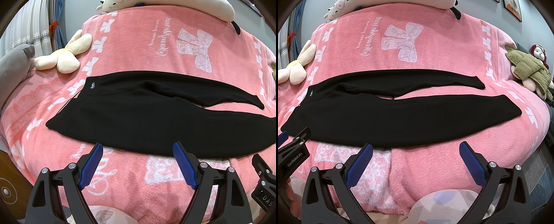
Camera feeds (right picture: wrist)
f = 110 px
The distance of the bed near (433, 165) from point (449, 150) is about 4.2 cm.
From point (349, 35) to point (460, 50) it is 67.9 cm.
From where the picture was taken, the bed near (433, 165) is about 16.2 cm away.
